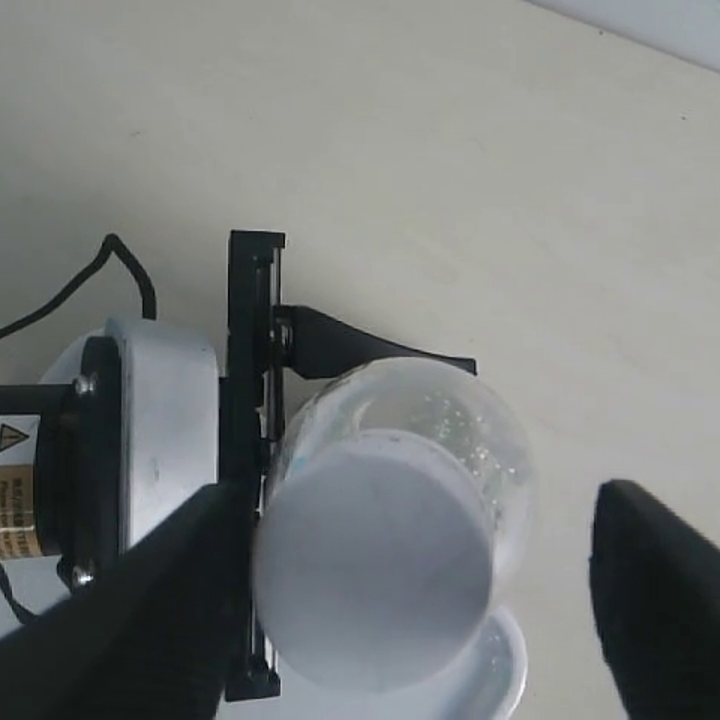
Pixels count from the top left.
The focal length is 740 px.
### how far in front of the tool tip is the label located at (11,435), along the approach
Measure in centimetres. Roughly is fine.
The label located at (11,435) is 9 cm ahead.

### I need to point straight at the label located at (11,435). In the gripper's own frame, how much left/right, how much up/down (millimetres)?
It's 117 mm left and 30 mm down in the gripper's frame.

